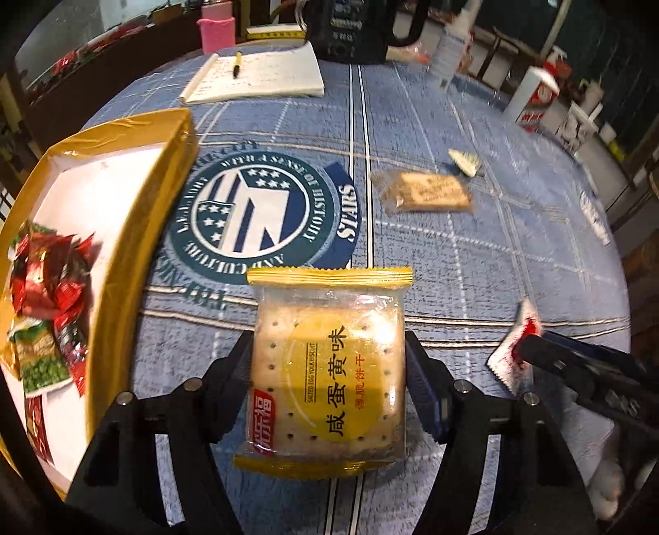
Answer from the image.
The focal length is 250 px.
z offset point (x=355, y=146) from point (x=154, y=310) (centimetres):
8
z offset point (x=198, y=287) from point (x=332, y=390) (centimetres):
5
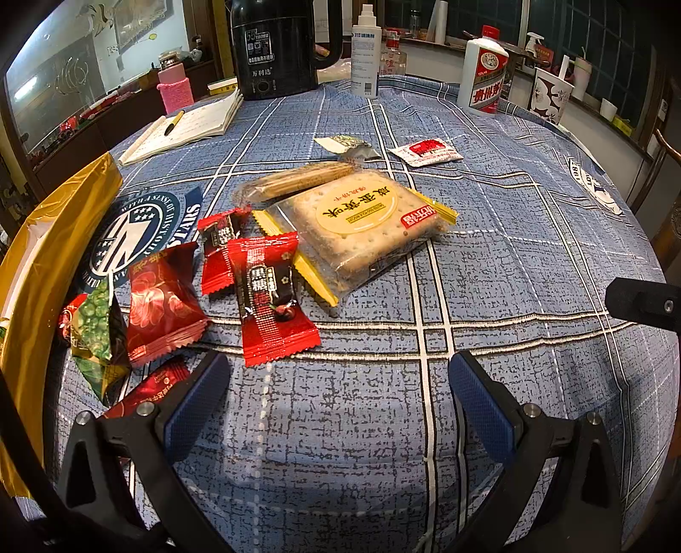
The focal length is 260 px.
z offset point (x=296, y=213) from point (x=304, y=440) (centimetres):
5
